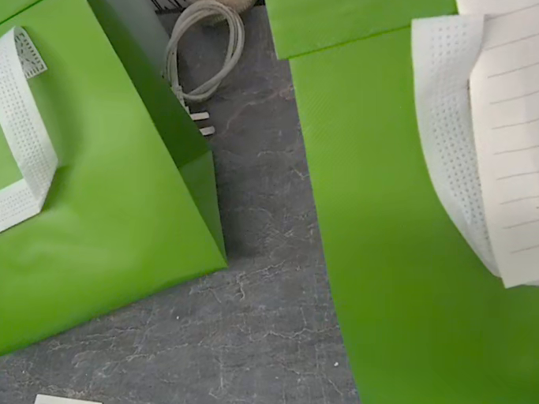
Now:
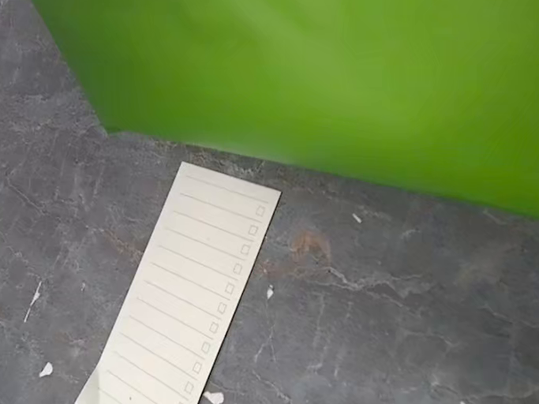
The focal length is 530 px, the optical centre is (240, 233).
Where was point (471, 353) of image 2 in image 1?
out of view
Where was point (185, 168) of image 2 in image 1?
[40, 398]
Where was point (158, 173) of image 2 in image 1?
out of view
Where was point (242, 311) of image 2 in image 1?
out of view
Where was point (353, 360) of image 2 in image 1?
out of view
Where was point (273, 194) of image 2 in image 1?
out of view
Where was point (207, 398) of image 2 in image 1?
out of view
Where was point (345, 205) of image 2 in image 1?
out of view
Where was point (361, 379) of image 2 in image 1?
out of view
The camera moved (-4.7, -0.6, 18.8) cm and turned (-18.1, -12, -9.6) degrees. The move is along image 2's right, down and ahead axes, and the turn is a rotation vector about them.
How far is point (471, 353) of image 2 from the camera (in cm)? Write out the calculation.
Same point in image 1: out of view, so can't triangulate
Depth by eye ≈ 20.7 cm
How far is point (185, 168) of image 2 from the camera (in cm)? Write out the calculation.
Same point in image 1: (40, 398)
Lens distortion: small, but non-square pixels can throw off triangulation
Depth by eye ≈ 30.4 cm
